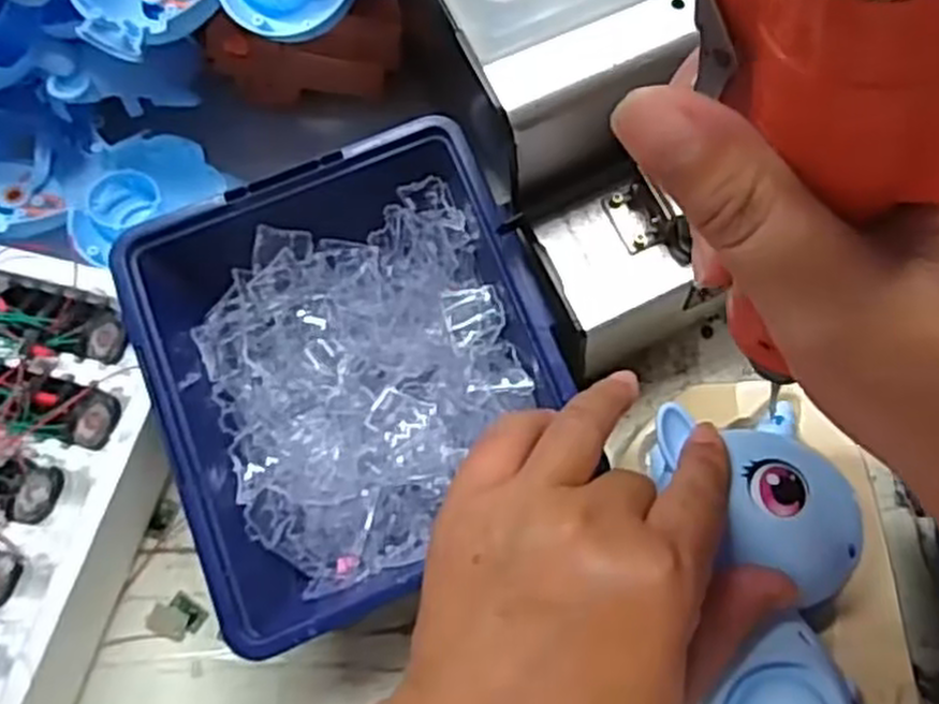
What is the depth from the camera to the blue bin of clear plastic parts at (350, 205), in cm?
33.3
